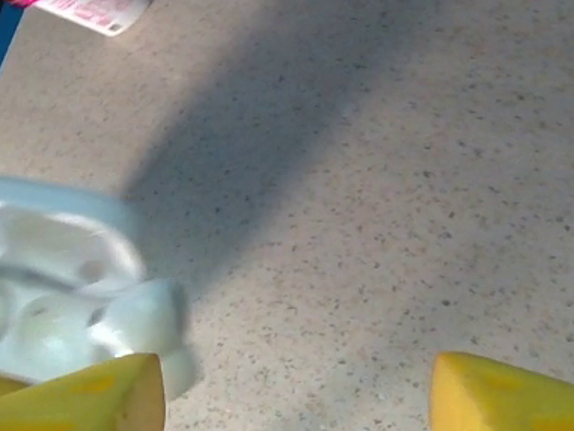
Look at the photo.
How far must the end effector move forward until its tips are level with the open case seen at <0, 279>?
about 34 mm
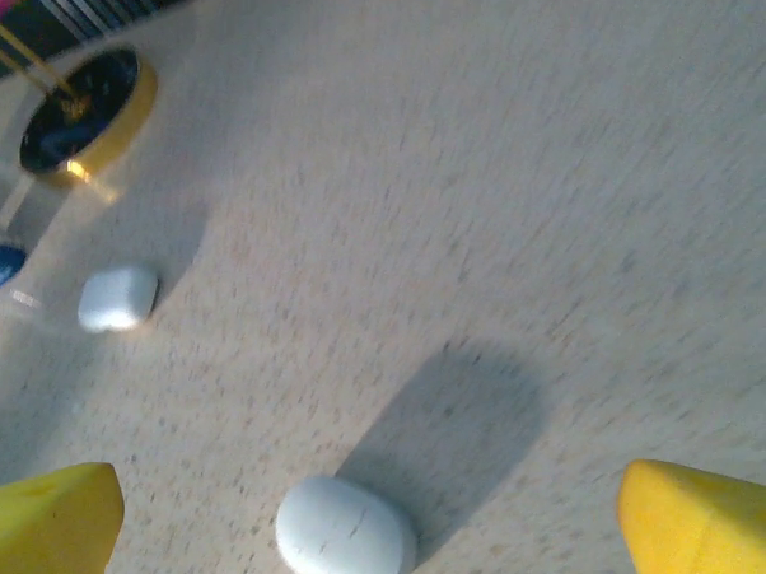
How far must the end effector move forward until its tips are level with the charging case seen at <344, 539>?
about 66 mm
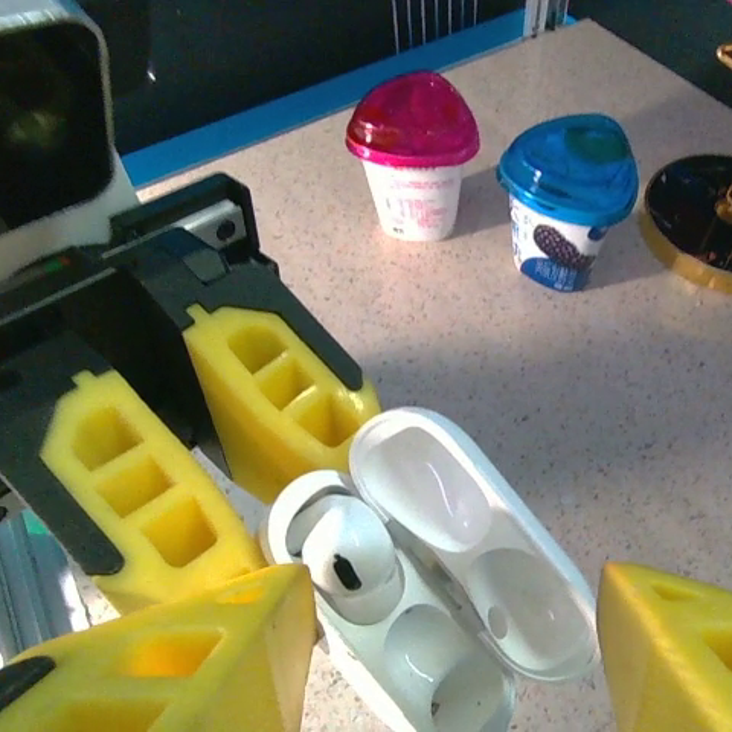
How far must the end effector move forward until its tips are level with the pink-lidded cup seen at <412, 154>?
about 386 mm
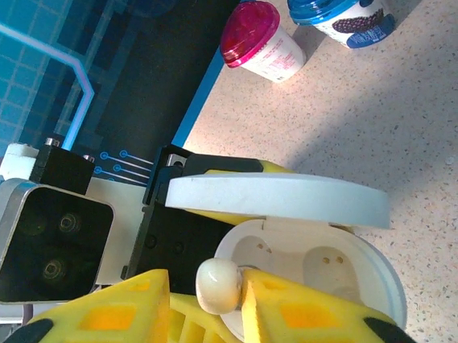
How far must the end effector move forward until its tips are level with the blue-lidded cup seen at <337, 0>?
about 309 mm
